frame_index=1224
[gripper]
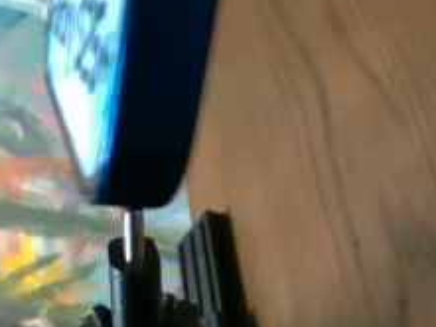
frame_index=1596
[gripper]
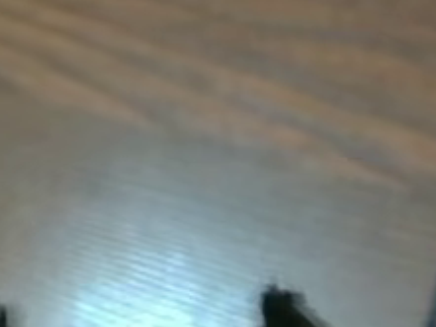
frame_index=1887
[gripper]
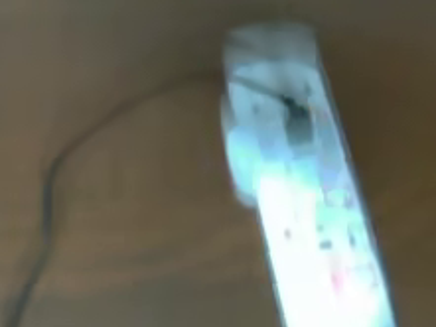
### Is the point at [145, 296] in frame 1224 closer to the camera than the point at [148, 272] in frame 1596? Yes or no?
yes

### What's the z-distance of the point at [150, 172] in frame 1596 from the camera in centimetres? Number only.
28.9

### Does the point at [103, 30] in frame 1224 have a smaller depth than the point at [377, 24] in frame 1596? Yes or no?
yes

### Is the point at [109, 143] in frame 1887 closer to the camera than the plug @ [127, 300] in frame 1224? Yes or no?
no

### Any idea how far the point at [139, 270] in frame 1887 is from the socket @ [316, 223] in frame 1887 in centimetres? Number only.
12.1

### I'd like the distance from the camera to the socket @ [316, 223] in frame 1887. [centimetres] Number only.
42.4

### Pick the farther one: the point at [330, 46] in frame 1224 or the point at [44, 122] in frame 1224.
point at [44, 122] in frame 1224

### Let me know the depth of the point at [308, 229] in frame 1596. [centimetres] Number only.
27.7

